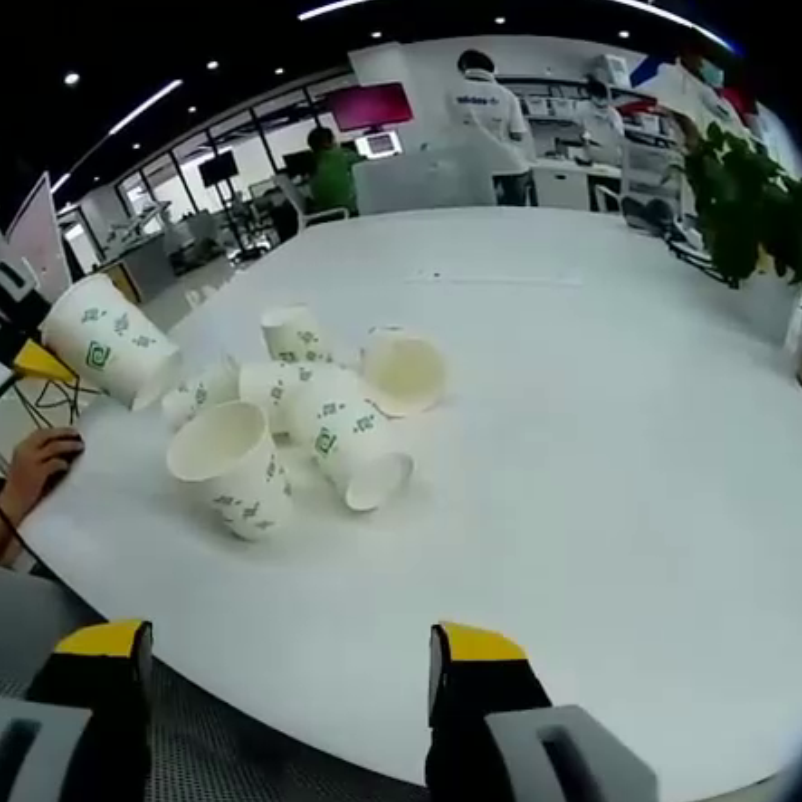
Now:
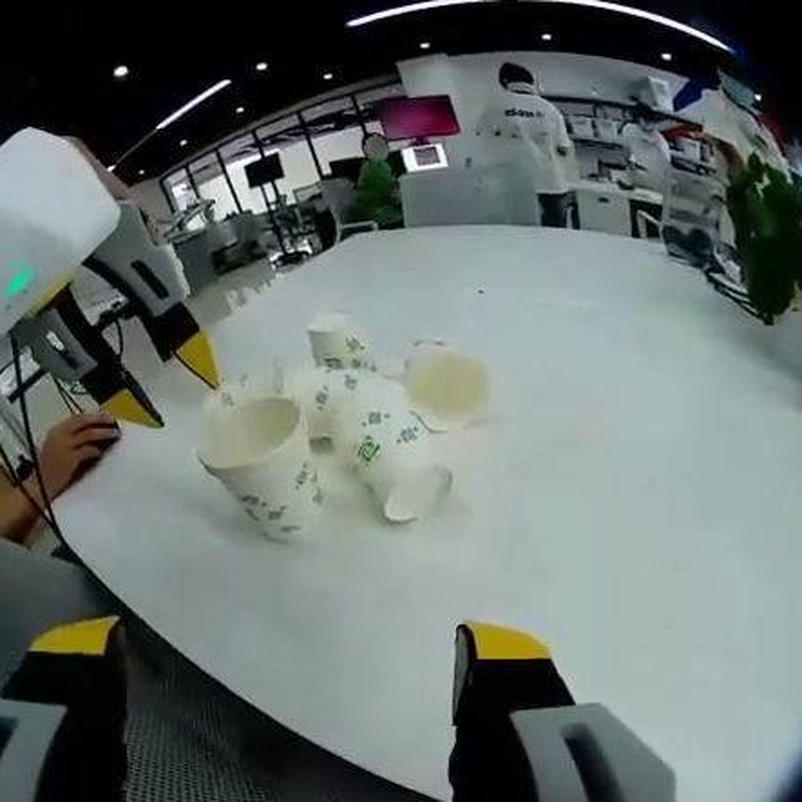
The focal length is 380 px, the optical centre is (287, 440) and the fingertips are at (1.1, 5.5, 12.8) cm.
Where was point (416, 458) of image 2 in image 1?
[375, 446]
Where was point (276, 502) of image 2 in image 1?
[250, 498]
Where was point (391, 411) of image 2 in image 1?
[347, 401]
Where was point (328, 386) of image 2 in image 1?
[283, 380]
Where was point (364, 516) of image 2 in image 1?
[328, 508]
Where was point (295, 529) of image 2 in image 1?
[269, 525]
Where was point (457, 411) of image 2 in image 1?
[415, 396]
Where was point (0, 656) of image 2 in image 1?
out of view
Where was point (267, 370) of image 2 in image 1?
[225, 368]
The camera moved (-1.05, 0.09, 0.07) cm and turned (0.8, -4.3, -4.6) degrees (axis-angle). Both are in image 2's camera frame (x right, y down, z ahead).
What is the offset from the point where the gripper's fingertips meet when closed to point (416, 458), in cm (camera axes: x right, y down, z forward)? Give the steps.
Match in image 1: (375, 446)
Lens distortion: too large to triangulate
Depth by eye ≈ 23.4 cm
Right of the camera ≈ 8.3 cm
Down from the camera ≈ 1.2 cm
Offset = (right, down, depth) - fingertips = (8.3, 1.2, 23.4) - (1.1, 5.5, 12.8) = (7.2, -4.3, 10.6) cm
Is that point where the fingertips would close? no
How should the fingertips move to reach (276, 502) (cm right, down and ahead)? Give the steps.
Match in image 1: (250, 498)
Lens distortion: small
Without the rotation = (250, 498) rotated by (-0.8, 4.3, 4.6) degrees = (274, 501)
Shift in x = 274 - 276 = -2 px, too small to triangulate
Depth by eye ≈ 24.1 cm
Right of the camera = (x - centre x) * depth / focal length = (276 - 287) * 24.1 / 380 = -0.7 cm
Down from the camera = (y - centre y) * depth / focal length = (502 - 440) * 24.1 / 380 = 3.9 cm
Offset = (right, down, depth) - fingertips = (-0.7, 3.9, 24.1) - (1.1, 5.5, 12.8) = (-1.8, -1.6, 11.3) cm
Is that point where the fingertips would close? no
